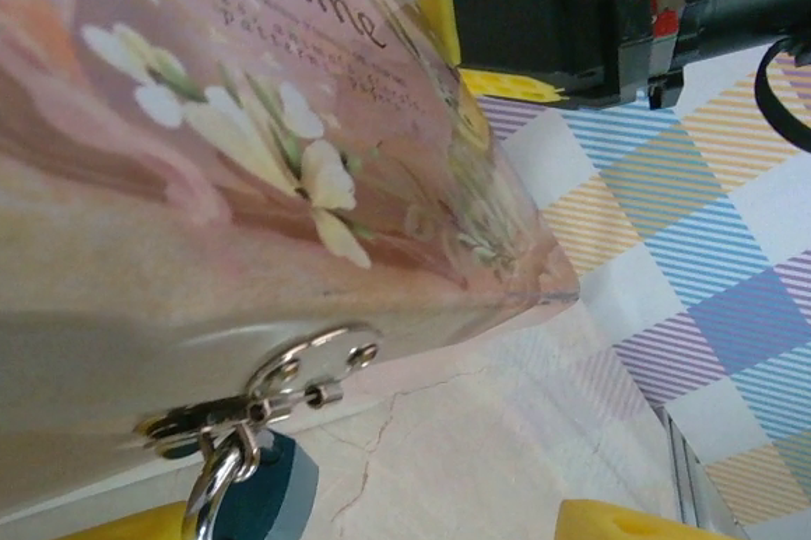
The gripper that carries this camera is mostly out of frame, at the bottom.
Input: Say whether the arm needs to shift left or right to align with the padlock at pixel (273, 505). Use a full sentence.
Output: To bring the tool in line with the padlock at pixel (273, 505), nudge it left.
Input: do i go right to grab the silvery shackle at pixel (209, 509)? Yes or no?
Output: no
